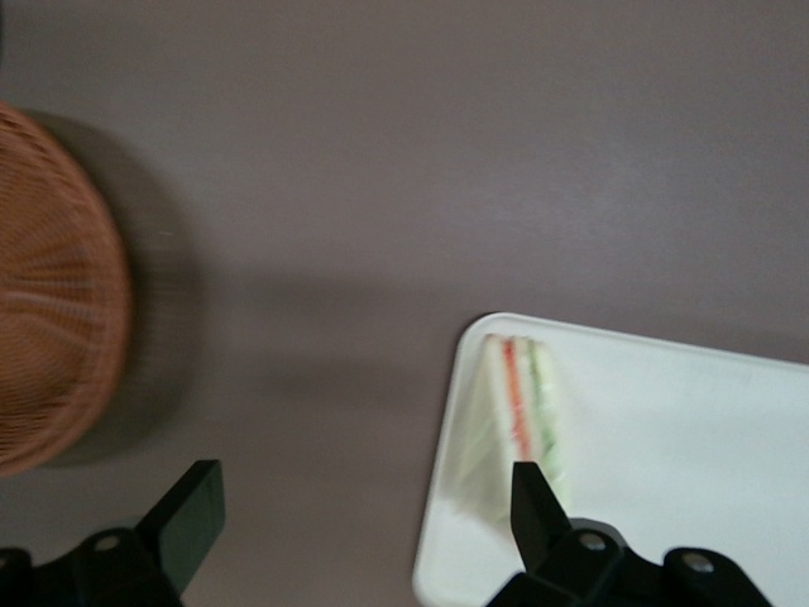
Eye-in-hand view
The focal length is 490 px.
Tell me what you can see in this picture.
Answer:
I see a sandwich wedge on a white tray, a round woven basket at the left edge, and my gripper's two fingers along the bottom, all over a plain grey surface.
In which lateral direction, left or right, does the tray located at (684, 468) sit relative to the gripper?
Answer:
right
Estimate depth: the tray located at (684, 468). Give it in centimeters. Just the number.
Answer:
40
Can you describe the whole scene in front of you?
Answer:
A plain grey surface fills most of the view, with part of a round, brownish-orange woven basket on the left casting a shadow. At the lower right is a white tray with rounded corners holding a wedge-shaped sandwich with red and green layers. My two gripper fingers reach in from the bottom, and one of them overlaps the tray.
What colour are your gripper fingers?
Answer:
They are black.
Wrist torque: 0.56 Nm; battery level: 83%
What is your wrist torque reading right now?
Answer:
0.56 Nm
